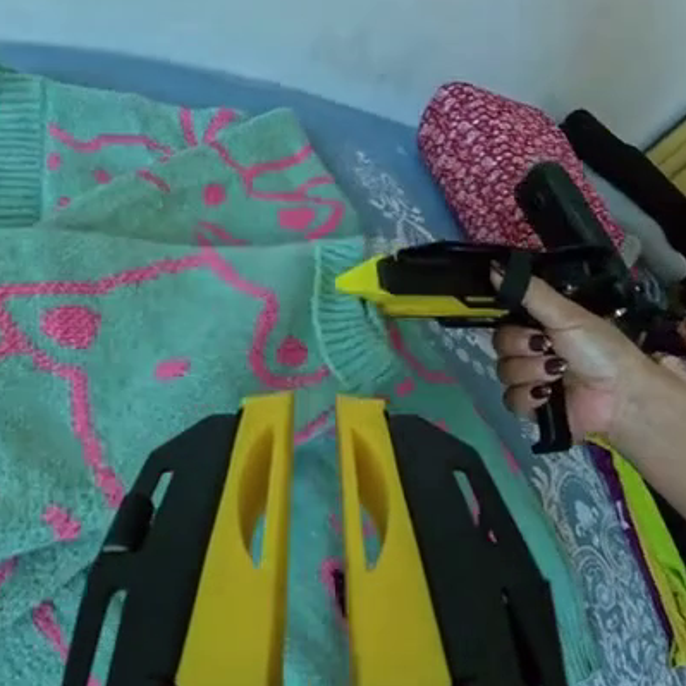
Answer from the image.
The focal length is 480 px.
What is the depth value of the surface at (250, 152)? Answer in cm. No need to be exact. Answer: I'd estimate 50 centimeters.
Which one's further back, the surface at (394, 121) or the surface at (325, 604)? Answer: The surface at (394, 121).
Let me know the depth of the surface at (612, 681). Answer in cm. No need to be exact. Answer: The camera is 45 centimeters from the surface at (612, 681).
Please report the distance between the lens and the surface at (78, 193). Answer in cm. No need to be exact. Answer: About 37 centimeters from the camera.
